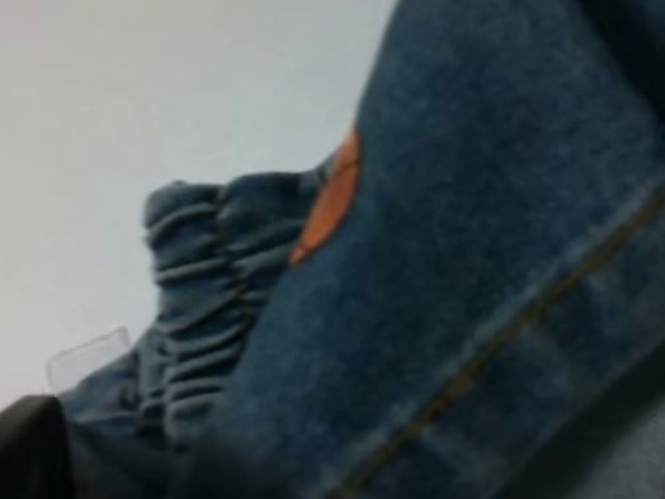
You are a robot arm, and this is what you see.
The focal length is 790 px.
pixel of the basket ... Can't see any basket
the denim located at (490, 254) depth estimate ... 0.122m
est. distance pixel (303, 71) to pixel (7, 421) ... 0.122m
